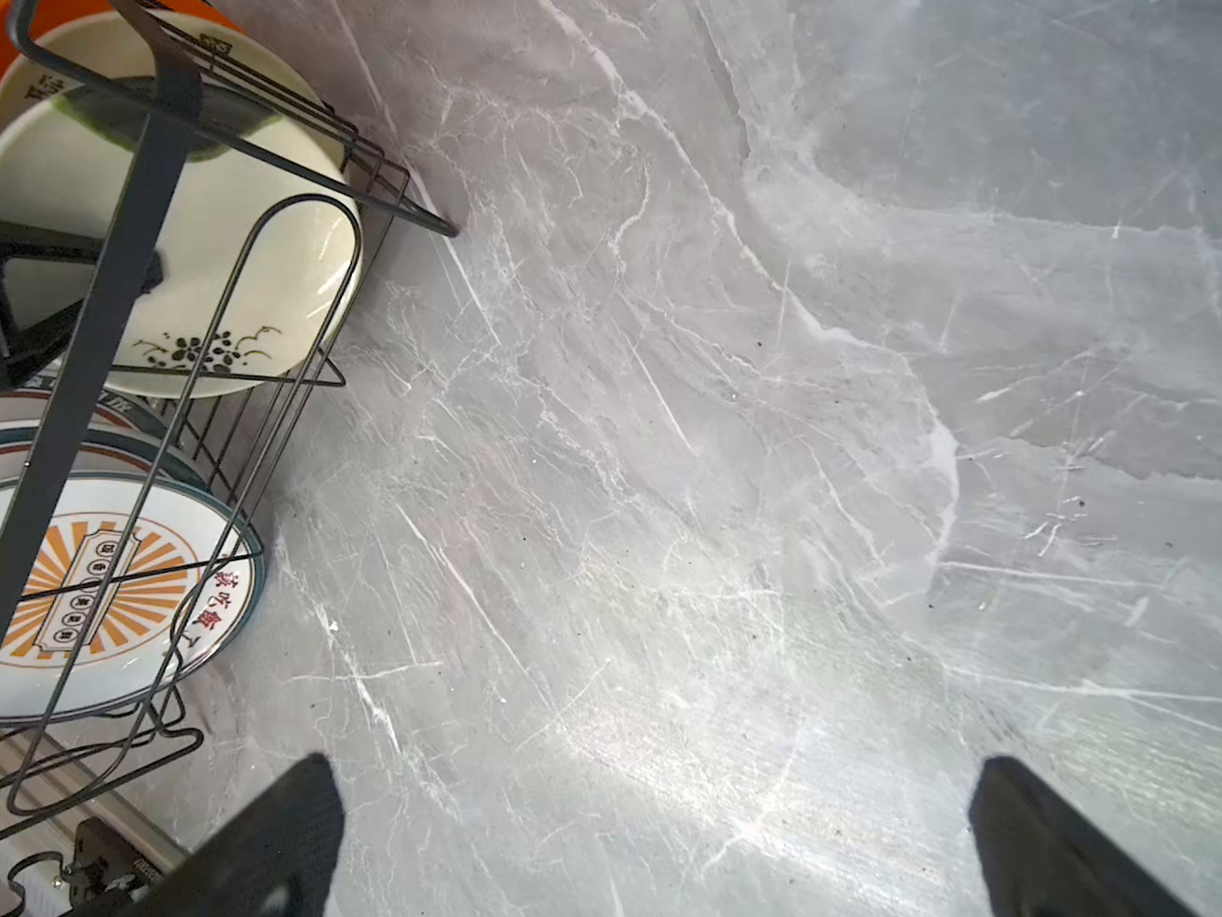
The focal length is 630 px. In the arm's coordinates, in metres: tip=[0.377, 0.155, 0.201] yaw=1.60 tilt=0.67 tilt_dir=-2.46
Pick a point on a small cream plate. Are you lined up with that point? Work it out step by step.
Small cream plate: pixel (198, 278)
Spot straight below the gripper: (852, 582)
Gap right in the picture ≈ -0.309 m
Gap up in the picture ≈ 0.136 m
Picture right, in the arm's axes = (cos(yaw), sin(yaw)) = (cos(1.60), sin(1.60)) = (-0.029, 1.000)
Picture up, in the arm's axes = (-sin(yaw), cos(yaw)) = (-1.000, -0.029)
Move = gap right * picture right + gap up * picture up = -0.309 * (-0.029, 1.000) + 0.136 * (-1.000, -0.029) = (-0.127, -0.313) m
Target = tip + move = (0.377, 0.155) + (-0.127, -0.313) = (0.250, -0.158) m
Distance to move = sqrt((-0.127)^2 + (-0.313)^2) = 0.338 m
Lined up (within 0.02 m)? 0.338 >= 0.02, so no
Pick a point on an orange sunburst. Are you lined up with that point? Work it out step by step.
Orange sunburst: pixel (63, 596)
Spot straight below the gripper: (852, 582)
Gap right in the picture ≈ -0.432 m
Gap up in the picture ≈ -0.025 m
Picture right, in the arm's axes = (cos(yaw), sin(yaw)) = (cos(1.60), sin(1.60)) = (-0.029, 1.000)
Picture up, in the arm's axes = (-sin(yaw), cos(yaw)) = (-1.000, -0.029)
Move = gap right * picture right + gap up * picture up = -0.432 * (-0.029, 1.000) + (-0.025) * (-1.000, -0.029) = (0.038, -0.431) m
Target = tip + move = (0.377, 0.155) + (0.038, -0.431) = (0.415, -0.276) m
Distance to move = sqrt(0.038^2 + (-0.431)^2) = 0.433 m
Lined up (within 0.02 m)? 0.433 >= 0.02, so no
